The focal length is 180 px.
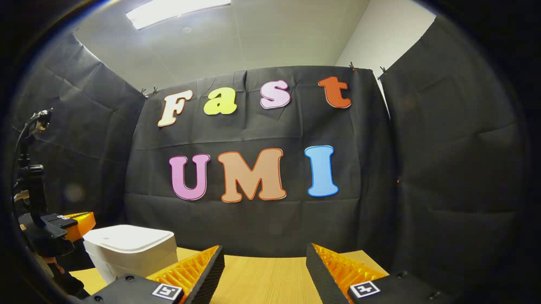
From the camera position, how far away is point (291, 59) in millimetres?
2253

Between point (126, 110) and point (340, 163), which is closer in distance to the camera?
point (340, 163)

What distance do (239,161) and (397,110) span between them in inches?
41.96

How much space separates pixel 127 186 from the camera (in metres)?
0.985

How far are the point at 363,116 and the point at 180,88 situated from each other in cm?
139.1

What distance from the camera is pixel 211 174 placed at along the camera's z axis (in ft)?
3.094

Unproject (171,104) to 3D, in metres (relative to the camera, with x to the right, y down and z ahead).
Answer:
(-0.762, -0.461, 1.218)

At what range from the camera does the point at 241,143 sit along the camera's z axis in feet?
3.261

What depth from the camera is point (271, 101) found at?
1.109 metres

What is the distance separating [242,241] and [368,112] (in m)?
1.158

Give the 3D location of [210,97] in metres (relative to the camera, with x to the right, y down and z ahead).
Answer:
(-0.413, -0.455, 1.176)

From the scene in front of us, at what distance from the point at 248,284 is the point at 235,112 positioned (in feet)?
3.425

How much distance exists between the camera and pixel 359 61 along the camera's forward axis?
61.03 inches

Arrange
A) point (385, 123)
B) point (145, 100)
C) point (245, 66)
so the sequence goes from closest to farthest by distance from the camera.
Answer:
1. point (385, 123)
2. point (145, 100)
3. point (245, 66)

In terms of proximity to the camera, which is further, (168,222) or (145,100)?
(145,100)

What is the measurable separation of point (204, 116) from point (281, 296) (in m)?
1.175

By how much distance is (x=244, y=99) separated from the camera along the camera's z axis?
3.714 feet

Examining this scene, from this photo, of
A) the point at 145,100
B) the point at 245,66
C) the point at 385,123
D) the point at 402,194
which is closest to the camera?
the point at 402,194

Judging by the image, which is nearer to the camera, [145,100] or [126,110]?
[126,110]

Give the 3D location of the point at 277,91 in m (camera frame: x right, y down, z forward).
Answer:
(0.049, -0.462, 1.139)

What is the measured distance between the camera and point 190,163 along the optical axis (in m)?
0.986

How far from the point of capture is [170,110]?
1.192 meters

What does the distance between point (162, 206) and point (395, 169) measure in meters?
1.432
